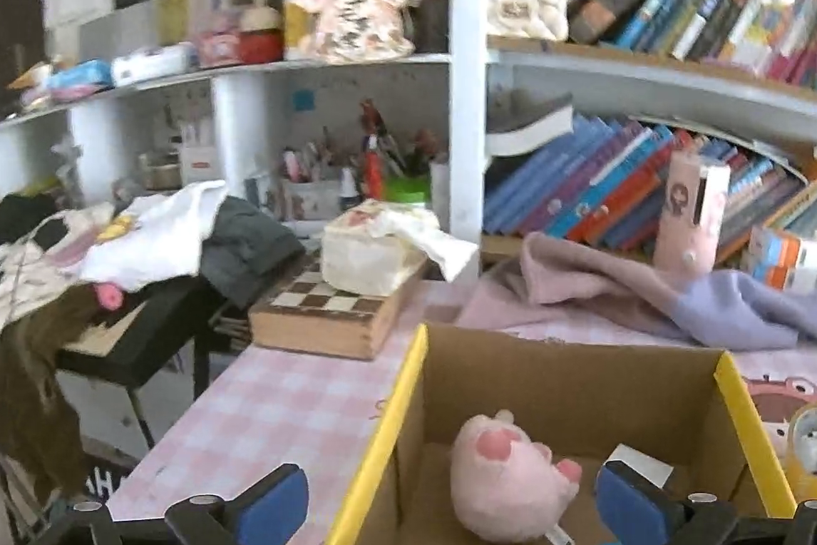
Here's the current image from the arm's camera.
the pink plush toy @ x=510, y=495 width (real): 3.4 inches
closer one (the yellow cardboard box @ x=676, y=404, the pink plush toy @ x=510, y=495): The pink plush toy
